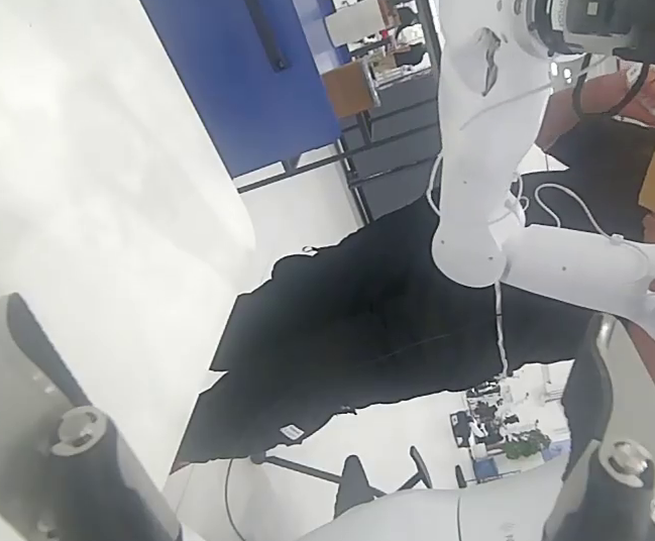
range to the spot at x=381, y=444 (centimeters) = 335
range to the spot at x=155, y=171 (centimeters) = 53
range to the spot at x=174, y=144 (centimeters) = 59
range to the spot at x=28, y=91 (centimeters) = 39
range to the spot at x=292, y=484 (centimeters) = 213
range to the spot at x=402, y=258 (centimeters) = 92
